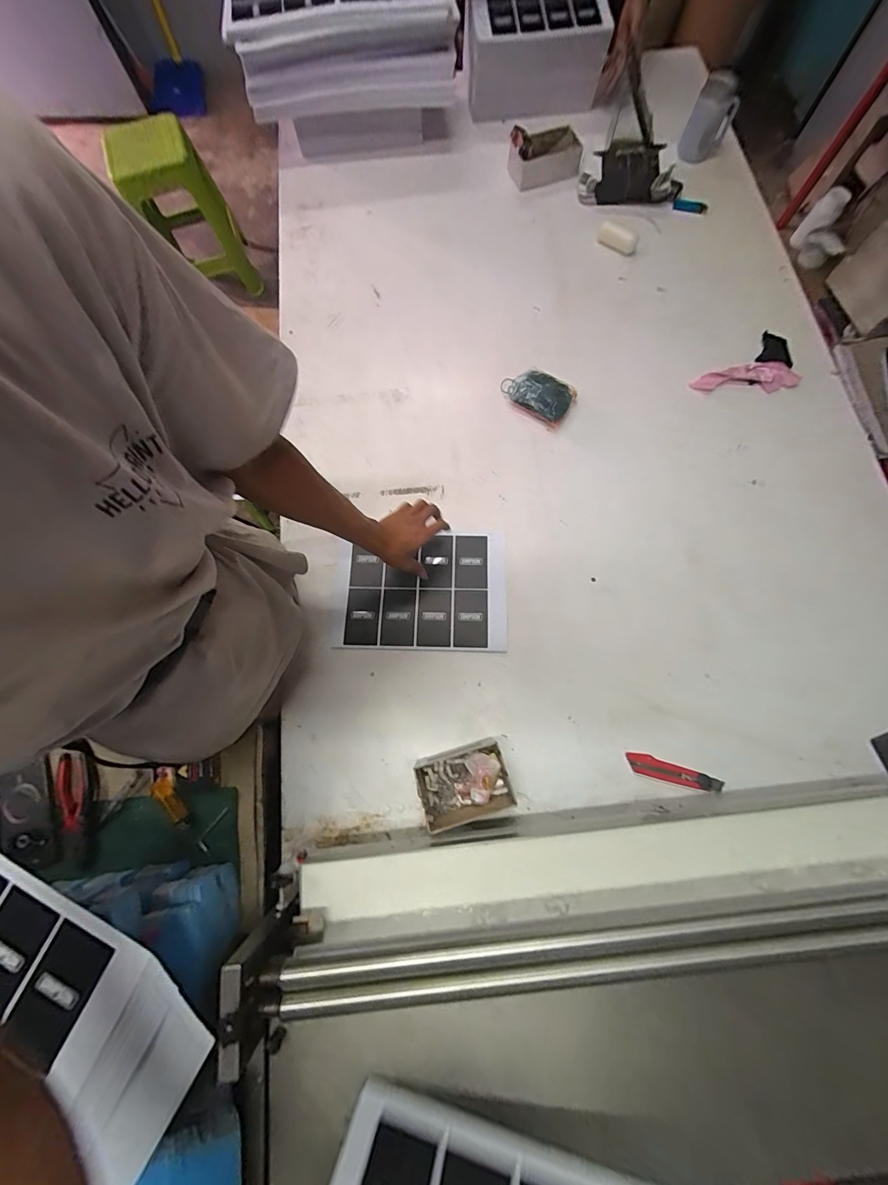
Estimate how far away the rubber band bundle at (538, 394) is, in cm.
86.4
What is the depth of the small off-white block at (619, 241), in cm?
99.2
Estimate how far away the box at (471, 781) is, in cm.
65.0
